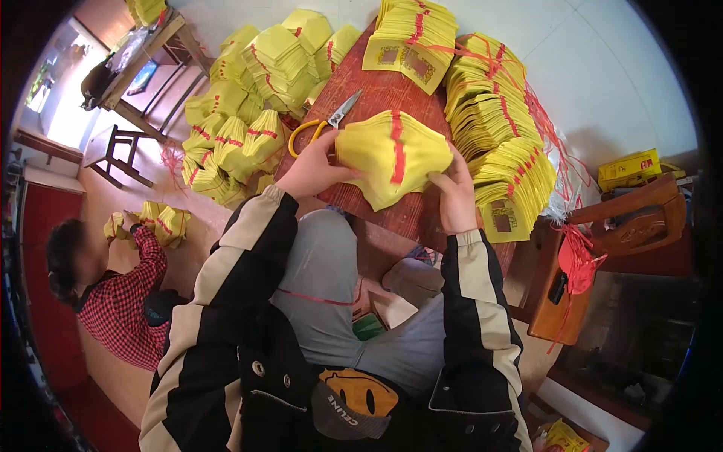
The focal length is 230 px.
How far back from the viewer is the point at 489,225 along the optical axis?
1.560 ft

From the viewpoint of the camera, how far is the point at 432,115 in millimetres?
496

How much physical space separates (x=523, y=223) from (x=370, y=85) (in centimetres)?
46.8

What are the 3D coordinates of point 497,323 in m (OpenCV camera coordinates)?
(0.234, 0.156, 0.302)

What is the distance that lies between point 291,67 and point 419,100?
45.1 centimetres

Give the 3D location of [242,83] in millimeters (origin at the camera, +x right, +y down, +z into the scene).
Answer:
(-465, -598, 732)

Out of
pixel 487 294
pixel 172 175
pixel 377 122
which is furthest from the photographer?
pixel 172 175

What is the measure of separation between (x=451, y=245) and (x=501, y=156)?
206mm

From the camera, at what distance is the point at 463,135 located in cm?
45.3

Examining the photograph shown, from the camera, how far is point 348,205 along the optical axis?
1.567 feet

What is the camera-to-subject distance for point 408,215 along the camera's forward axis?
1.590ft

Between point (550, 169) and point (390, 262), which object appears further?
point (390, 262)

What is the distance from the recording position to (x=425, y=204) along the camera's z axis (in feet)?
1.60

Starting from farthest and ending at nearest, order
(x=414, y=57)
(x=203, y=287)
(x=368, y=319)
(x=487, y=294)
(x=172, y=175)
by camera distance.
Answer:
(x=172, y=175) > (x=368, y=319) > (x=414, y=57) > (x=487, y=294) > (x=203, y=287)

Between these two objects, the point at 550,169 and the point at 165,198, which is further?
the point at 165,198

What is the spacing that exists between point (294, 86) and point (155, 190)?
2.994ft

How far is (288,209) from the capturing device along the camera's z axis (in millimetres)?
344

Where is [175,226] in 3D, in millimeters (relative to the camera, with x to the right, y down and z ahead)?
(-784, -5, 785)

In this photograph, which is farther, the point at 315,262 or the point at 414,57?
the point at 414,57

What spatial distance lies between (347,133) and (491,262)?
31.5 centimetres

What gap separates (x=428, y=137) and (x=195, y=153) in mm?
776

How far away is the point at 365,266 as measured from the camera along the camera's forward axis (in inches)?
36.69

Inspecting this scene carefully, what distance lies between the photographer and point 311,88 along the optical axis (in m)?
0.80
